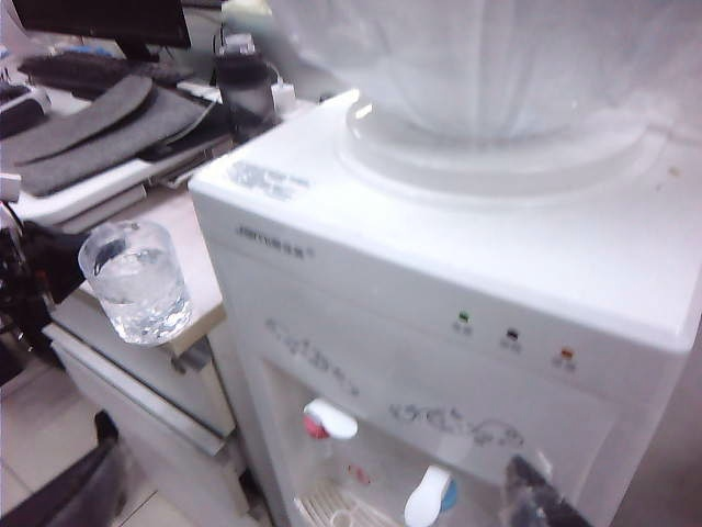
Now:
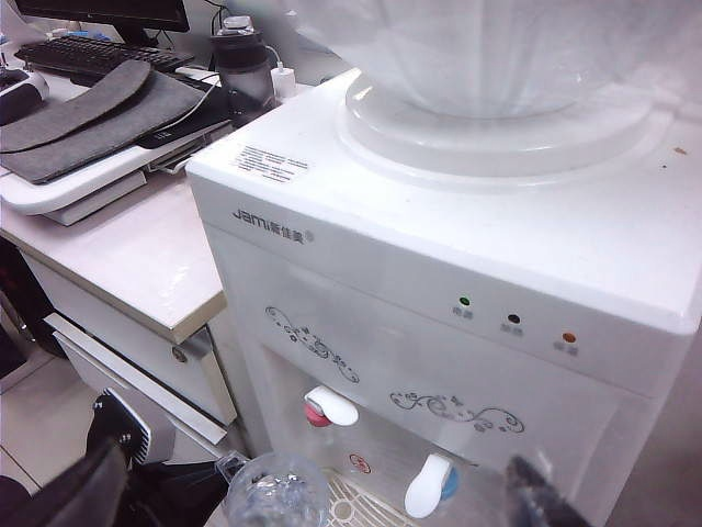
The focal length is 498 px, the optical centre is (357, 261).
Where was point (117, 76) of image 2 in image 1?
[119, 91]
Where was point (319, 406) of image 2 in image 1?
[319, 418]
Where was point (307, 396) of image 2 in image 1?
[307, 408]
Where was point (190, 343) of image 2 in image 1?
[189, 354]
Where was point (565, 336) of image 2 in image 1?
[563, 351]
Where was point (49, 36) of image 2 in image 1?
[52, 51]
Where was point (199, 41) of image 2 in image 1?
[200, 57]
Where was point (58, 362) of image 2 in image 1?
[56, 372]
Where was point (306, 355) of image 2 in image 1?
[306, 368]
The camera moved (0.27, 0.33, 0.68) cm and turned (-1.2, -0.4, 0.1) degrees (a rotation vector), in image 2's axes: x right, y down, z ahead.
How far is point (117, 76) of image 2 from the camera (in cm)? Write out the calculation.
Same point in image 1: (119, 91)
Lens distortion: small
Without the rotation = (119, 91) rotated by (1.2, 0.4, -0.1) degrees = (121, 80)
Shift in x = 121 − 117 = 4 px, too small to triangulate
Estimated depth ≈ 82.2 cm
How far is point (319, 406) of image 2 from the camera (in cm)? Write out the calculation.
Same point in image 1: (319, 418)
Lens distortion: small
Without the rotation = (319, 418) rotated by (1.2, 0.4, -0.1) degrees = (323, 407)
Shift in x = 323 − 319 = 4 px, too small to triangulate
Estimated depth ≈ 36.7 cm
